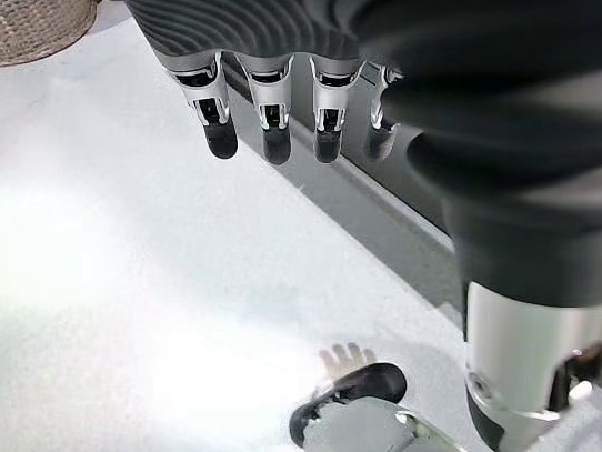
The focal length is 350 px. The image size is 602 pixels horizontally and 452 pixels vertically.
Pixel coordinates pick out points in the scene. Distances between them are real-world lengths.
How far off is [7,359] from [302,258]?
20.34 inches

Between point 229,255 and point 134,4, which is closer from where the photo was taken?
point 134,4

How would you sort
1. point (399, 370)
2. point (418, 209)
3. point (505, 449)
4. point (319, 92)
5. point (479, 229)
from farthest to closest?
point (418, 209), point (399, 370), point (319, 92), point (505, 449), point (479, 229)

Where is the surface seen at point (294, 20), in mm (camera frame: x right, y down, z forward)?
(-1, -41, 70)

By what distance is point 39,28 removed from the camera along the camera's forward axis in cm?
85.0

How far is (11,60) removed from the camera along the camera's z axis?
895mm

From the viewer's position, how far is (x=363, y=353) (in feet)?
1.870

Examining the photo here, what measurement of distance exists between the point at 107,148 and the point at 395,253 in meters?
0.658

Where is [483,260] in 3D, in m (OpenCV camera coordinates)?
(0.033, 0.006, 0.063)

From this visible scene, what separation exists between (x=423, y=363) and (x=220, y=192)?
49.3cm

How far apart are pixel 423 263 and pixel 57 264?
2.208 feet

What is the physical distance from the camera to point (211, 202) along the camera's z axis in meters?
0.706

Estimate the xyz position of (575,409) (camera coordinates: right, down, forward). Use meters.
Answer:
(0.424, 0.284, 0.530)

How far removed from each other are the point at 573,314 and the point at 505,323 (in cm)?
1.1

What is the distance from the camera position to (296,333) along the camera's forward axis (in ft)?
1.918

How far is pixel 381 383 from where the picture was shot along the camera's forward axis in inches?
20.79

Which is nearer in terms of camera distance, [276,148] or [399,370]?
[276,148]

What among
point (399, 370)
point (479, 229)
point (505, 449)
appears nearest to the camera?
point (479, 229)

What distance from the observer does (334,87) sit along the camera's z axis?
0.481 feet

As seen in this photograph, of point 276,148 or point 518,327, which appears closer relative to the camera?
point 518,327

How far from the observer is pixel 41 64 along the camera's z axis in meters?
0.920

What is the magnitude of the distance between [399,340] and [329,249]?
0.199 m

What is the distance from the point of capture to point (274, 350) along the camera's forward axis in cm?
57.4
